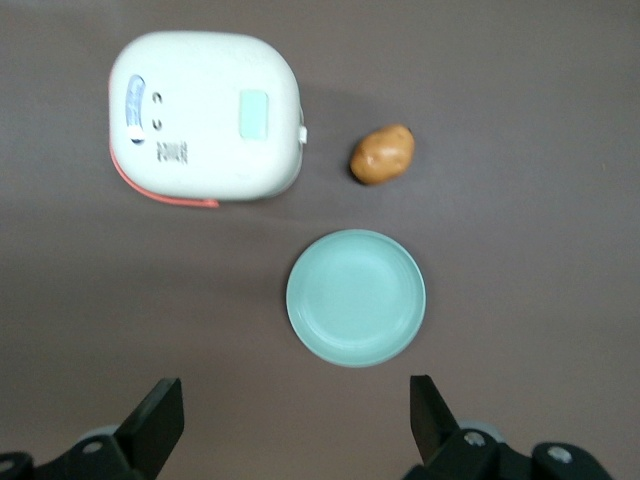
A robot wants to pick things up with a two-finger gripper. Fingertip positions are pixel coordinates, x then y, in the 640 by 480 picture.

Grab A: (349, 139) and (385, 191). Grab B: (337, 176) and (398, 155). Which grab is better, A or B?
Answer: A

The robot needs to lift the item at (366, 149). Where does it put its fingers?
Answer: [[368, 127], [396, 185]]

